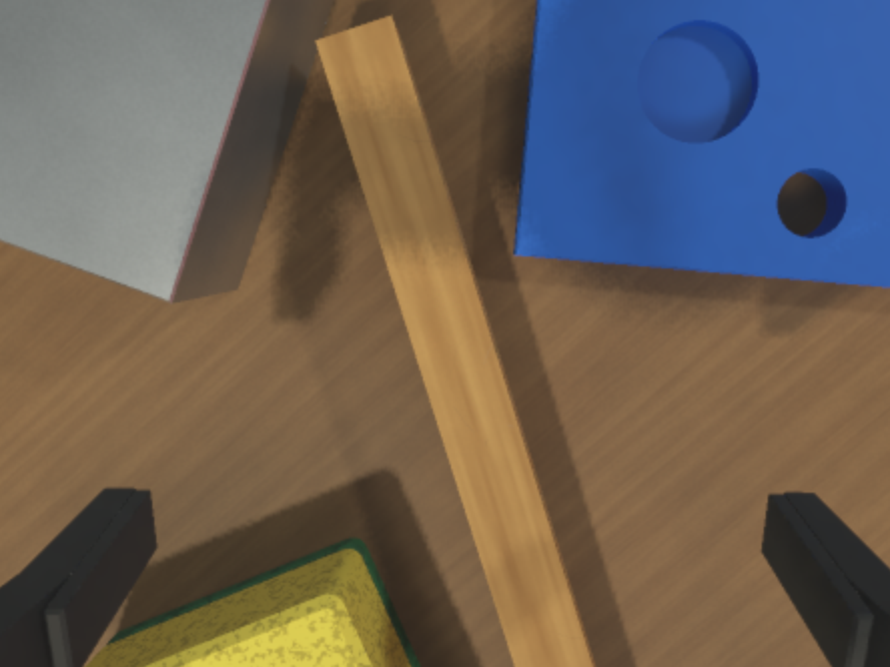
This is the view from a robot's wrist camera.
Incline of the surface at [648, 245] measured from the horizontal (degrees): 0
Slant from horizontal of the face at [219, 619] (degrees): 90
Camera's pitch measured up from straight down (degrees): 7
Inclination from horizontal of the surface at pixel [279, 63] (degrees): 90
